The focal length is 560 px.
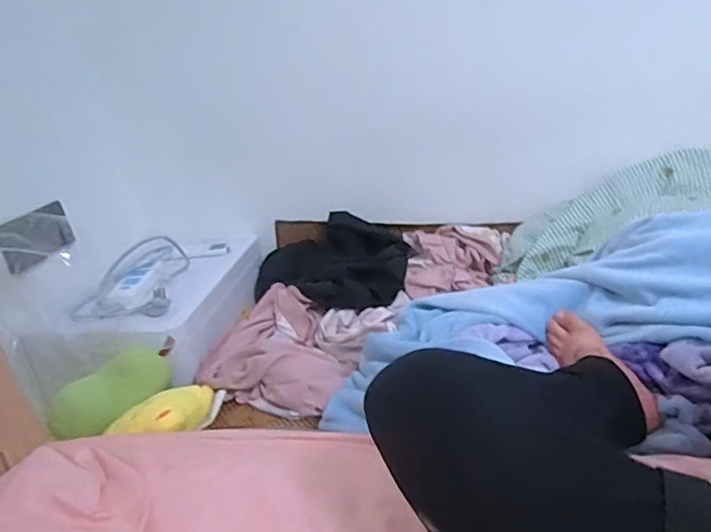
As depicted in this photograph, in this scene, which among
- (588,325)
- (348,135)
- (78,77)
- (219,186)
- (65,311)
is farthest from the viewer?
(348,135)

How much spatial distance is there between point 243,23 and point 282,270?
54.0cm

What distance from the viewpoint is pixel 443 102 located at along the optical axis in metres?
1.35

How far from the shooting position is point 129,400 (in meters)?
0.78

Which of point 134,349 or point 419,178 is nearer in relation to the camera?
point 134,349

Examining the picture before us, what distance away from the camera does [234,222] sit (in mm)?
1206

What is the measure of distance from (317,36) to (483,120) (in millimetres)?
437

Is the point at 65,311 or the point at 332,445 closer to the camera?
the point at 332,445

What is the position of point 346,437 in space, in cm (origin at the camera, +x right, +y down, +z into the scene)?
(-1.0, 19.2, 62.4)

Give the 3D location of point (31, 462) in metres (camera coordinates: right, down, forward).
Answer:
(-0.351, 0.213, 0.612)

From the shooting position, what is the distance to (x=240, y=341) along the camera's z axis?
928 mm

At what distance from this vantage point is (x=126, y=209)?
105.4 centimetres

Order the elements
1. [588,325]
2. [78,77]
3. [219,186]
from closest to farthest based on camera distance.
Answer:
[588,325]
[78,77]
[219,186]

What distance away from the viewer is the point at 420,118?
135.4cm

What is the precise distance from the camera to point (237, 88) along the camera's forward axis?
48.30 inches

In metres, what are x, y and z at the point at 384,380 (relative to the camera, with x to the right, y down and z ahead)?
(0.024, 0.095, 0.463)

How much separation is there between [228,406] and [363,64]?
0.85 meters

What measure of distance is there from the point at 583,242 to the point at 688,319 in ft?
0.99

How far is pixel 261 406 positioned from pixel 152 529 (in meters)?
0.31

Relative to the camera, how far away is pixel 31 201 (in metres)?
0.92

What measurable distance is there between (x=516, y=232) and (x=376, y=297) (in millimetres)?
358

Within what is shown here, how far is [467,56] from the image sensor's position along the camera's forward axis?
133.1 centimetres

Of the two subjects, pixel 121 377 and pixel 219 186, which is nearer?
pixel 121 377
